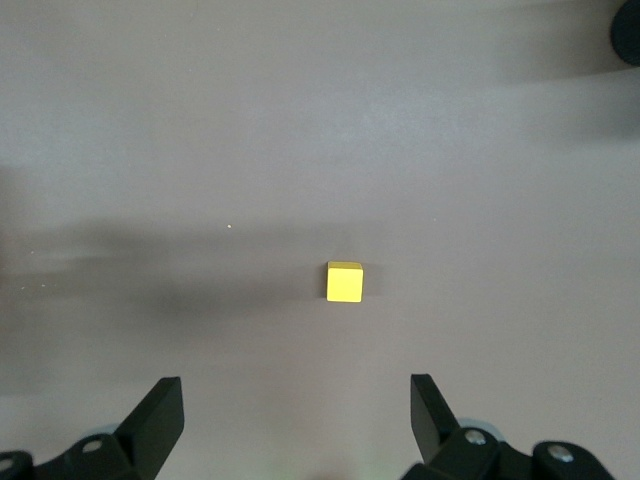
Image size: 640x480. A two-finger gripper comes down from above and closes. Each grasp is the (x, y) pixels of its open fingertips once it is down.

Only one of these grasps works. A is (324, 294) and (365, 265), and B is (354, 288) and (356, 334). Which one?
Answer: A

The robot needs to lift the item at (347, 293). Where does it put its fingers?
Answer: [[320, 278], [367, 280]]

